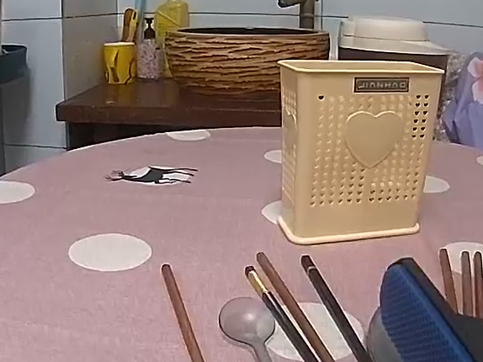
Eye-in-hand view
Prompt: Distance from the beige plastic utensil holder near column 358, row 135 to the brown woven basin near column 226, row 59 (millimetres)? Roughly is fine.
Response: 643

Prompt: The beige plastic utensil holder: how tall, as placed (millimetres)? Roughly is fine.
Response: 153

